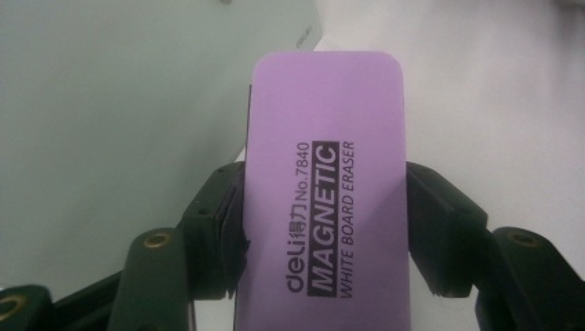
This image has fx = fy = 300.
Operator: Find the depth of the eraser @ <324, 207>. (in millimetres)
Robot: The camera is 79 mm from the eraser @ <324, 207>.
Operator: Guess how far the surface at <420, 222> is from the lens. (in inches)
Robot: Approximately 3.0 in.
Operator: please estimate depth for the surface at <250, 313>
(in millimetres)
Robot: Roughly 75 mm.
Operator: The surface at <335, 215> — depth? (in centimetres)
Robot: Depth: 7.8 cm.
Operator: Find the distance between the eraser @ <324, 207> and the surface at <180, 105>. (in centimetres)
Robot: Close to 8.9 cm.
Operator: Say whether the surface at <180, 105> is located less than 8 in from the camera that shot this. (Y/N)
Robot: Y
